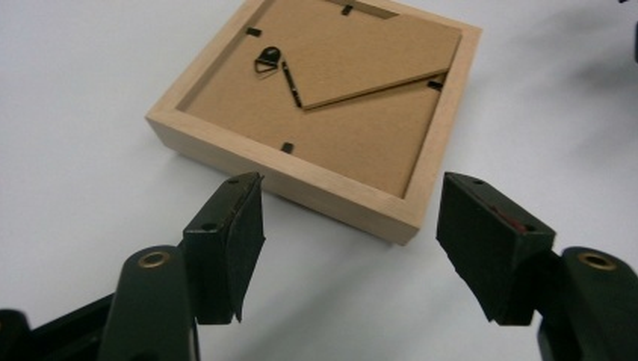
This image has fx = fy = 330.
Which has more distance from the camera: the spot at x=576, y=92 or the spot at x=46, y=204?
The spot at x=576, y=92.
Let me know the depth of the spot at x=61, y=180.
153 mm.
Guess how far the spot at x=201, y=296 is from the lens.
69 mm.
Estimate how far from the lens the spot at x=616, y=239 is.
154 mm.
